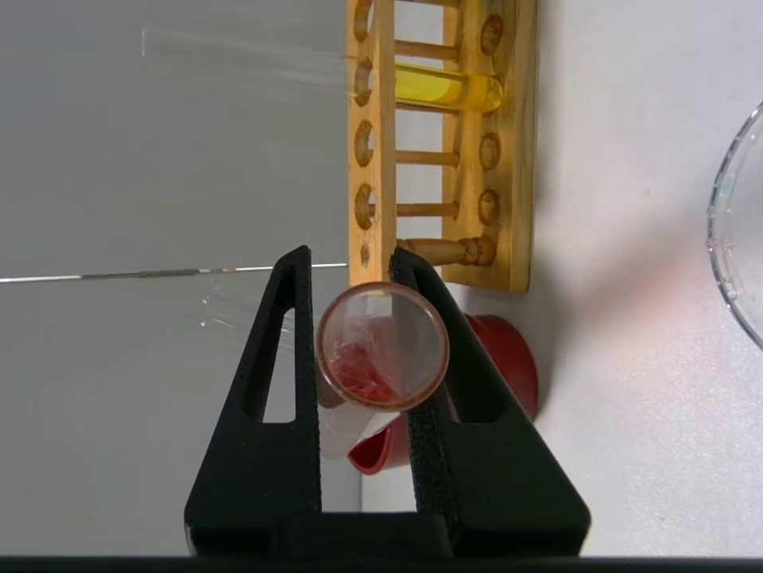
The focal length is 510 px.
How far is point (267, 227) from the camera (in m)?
0.448
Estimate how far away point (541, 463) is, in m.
0.073
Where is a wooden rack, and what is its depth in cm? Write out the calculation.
Pixel: (480, 251)
Endpoints: (348, 146), (533, 146)
Span in the image = 533 - 348 = 185 px
True span: about 9.4 cm
Depth = focal length * true span / span in the image = 510 * 9.4 / 185 = 25.9 cm
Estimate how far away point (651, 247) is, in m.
0.204
